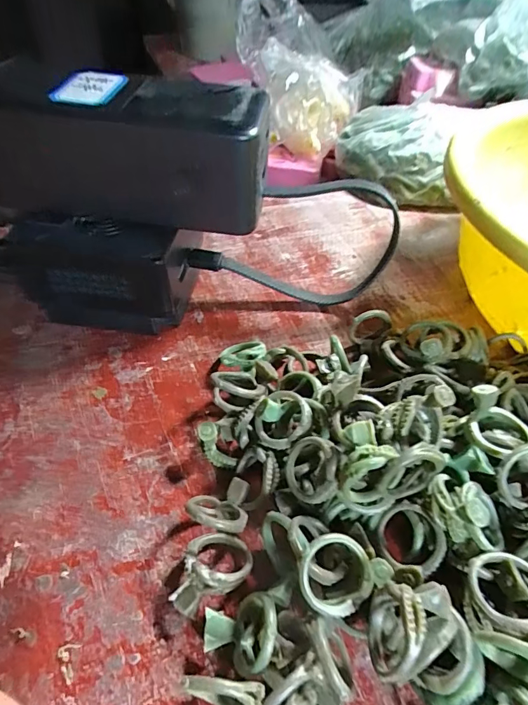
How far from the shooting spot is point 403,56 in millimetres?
457

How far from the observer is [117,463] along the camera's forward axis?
0.19m

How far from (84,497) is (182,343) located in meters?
0.09

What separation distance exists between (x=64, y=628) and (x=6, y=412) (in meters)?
0.10

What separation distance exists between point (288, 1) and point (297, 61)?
41 mm

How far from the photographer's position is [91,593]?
15.2 centimetres

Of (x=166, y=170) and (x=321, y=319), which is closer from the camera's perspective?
(x=166, y=170)

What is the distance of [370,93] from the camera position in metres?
0.48

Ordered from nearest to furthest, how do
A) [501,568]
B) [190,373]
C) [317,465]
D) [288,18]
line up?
[501,568]
[317,465]
[190,373]
[288,18]

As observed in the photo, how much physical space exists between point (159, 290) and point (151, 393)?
50 mm

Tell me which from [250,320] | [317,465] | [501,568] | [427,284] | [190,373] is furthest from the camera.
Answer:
[427,284]

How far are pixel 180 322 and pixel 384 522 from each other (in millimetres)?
147

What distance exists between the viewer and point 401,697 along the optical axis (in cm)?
13.4

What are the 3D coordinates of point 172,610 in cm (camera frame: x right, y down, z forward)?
(-3.1, 8.9, 14.9)

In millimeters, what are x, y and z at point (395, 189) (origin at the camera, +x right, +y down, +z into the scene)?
(98, -121, 329)

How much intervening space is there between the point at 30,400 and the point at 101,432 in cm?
3.9

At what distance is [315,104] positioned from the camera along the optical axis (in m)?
0.34

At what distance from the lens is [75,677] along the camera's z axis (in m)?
0.14

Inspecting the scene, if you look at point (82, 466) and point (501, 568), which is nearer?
point (501, 568)

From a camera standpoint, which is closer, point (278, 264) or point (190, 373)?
point (190, 373)

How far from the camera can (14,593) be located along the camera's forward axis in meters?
0.15

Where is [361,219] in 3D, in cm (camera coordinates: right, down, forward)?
(7.1, -9.7, 32.2)

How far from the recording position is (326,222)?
31.5 cm
